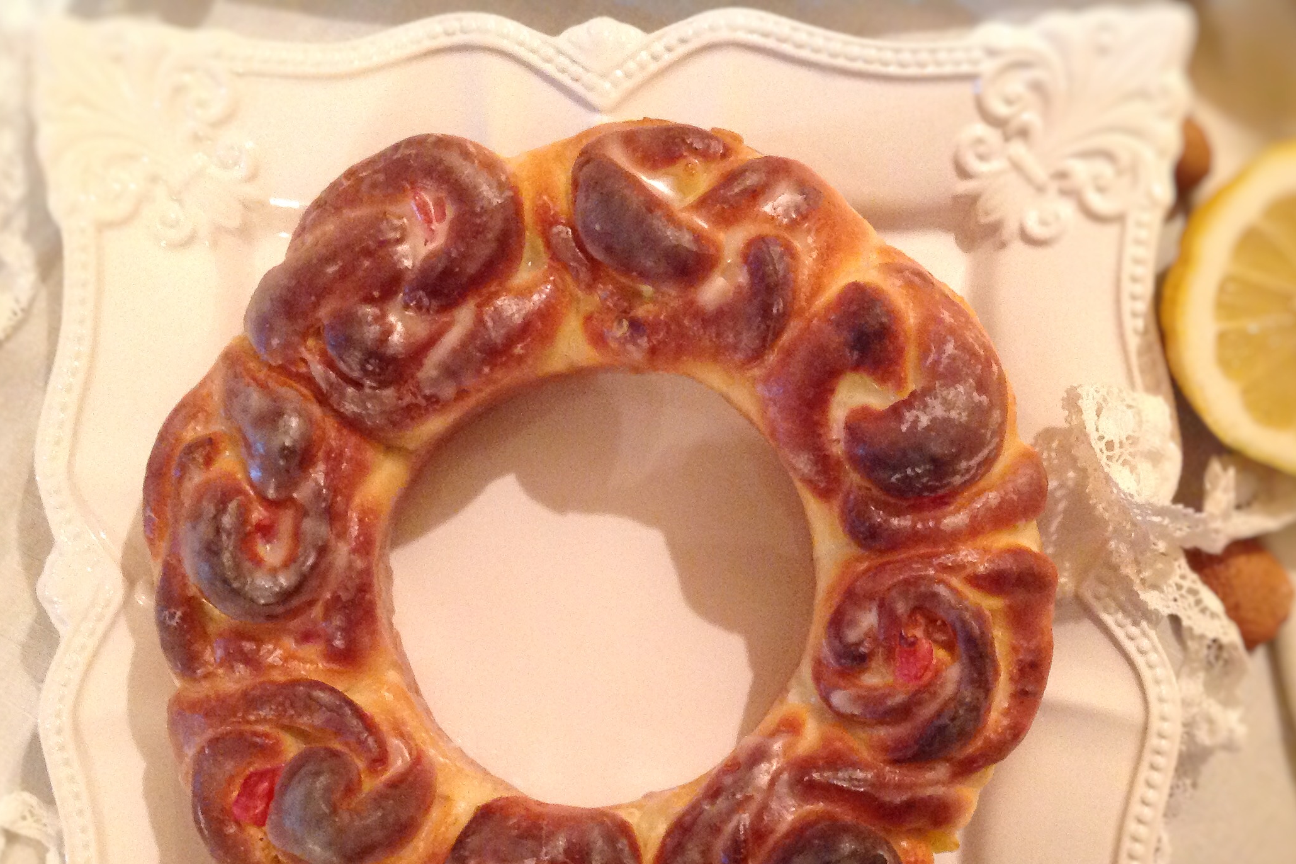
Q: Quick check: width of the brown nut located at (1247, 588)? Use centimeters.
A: 1.7 cm
